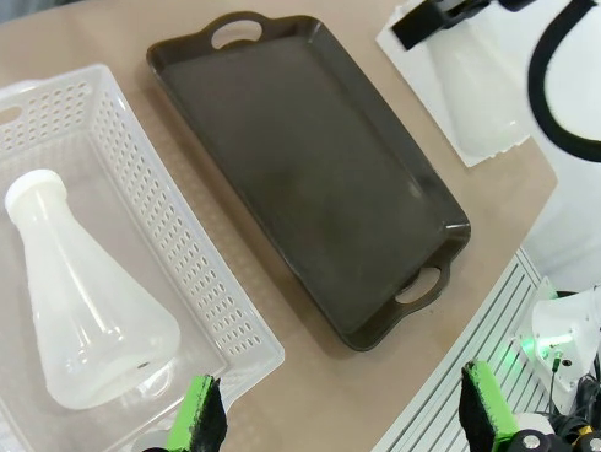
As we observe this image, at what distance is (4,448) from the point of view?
209mm

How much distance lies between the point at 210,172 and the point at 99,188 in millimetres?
114

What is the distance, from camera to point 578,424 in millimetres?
745

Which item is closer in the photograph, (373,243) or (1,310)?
(1,310)

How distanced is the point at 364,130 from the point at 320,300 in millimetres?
262

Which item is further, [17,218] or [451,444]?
[451,444]

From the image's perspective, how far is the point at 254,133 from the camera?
483mm

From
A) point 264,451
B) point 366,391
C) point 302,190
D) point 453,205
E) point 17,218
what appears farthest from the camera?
point 453,205

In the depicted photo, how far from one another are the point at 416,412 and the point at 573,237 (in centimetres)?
118.9

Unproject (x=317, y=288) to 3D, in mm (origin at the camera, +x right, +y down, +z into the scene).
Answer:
(16, 62, 444)

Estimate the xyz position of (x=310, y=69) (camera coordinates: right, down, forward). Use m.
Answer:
(0.012, -0.210, 0.574)

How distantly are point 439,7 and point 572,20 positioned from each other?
0.110 metres

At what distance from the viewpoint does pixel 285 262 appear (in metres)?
0.416

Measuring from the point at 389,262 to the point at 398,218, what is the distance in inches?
2.58

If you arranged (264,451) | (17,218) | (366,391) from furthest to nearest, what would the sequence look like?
1. (366,391)
2. (264,451)
3. (17,218)

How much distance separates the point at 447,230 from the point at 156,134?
15.27 inches

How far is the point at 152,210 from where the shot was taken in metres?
0.355

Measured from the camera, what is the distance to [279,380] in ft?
1.270

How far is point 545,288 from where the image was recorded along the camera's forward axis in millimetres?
887

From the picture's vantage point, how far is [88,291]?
10.50 inches

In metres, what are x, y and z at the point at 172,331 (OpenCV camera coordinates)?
(-0.092, 0.073, 0.302)

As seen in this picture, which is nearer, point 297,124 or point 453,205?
point 297,124

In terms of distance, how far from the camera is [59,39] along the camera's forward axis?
406mm
